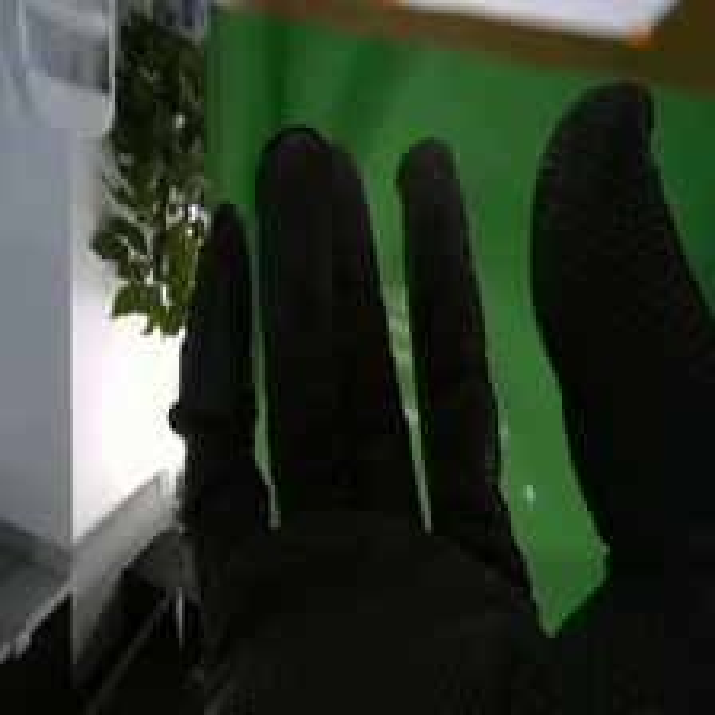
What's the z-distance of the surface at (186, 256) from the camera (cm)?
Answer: About 277.4 centimeters from the camera.
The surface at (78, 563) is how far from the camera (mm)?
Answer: Somewhere near 2760 millimeters.
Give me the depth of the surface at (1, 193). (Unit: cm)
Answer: Around 245.6 centimeters.
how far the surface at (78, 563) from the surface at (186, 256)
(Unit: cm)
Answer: Straight line: 157.5 centimeters.
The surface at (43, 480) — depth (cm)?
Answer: Maybe 267.8 centimeters.
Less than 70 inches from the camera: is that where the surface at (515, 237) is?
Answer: yes
